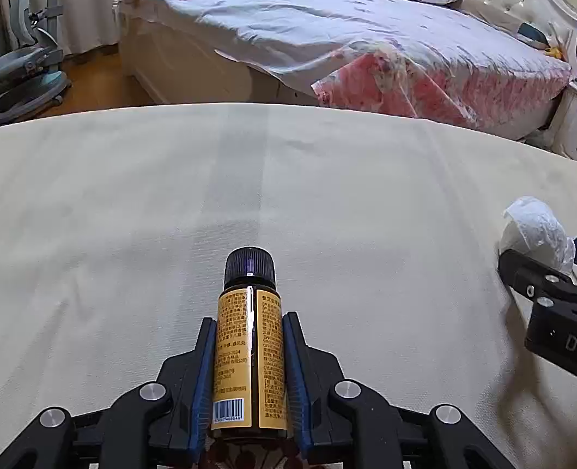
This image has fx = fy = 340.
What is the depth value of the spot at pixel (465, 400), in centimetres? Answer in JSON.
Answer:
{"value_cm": 11.4}
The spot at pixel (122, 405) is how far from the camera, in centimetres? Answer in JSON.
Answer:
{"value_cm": 6.3}
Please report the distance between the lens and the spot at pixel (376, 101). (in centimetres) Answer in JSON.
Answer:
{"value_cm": 37.5}
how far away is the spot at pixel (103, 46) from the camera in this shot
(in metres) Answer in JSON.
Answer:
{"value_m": 1.994}
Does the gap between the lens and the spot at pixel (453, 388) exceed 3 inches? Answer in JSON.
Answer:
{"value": true}
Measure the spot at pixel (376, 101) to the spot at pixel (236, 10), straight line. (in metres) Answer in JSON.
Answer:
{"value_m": 0.440}
